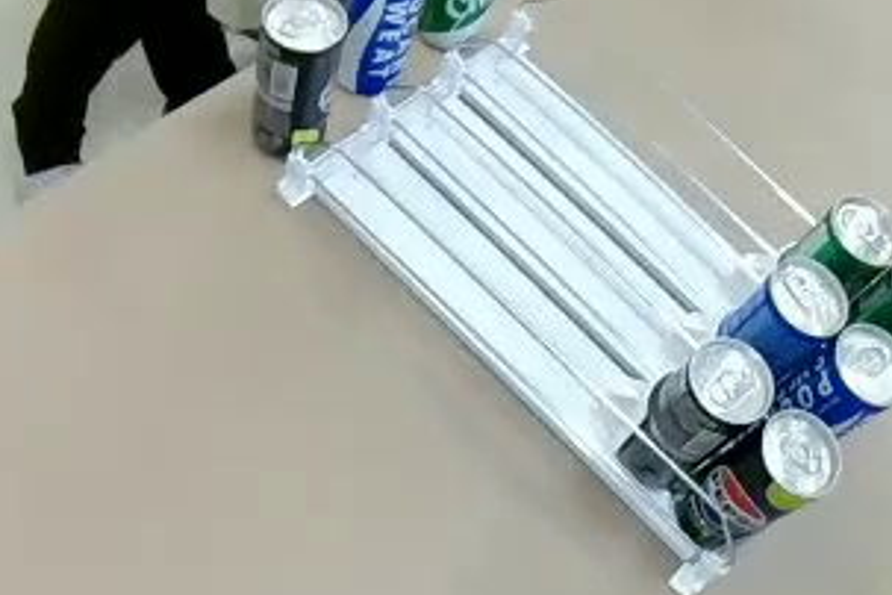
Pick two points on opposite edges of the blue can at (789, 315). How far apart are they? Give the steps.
Physical size ~ 4.9 cm
Edges: (760, 289), (824, 346)
Size in the image = sqrt((824 - 760)**2 + (346 - 289)**2) = 86 px
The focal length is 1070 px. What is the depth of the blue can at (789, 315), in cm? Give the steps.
Distance = focal length * physical size / size in the image = 1070 * 4.9 / 86 = 61.0 cm
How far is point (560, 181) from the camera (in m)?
0.76
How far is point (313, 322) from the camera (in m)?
0.67
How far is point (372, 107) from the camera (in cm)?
73.6
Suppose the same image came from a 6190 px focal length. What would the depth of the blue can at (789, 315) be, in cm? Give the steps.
Distance = focal length * physical size / size in the image = 6190 * 4.9 / 86 = 352.7 cm
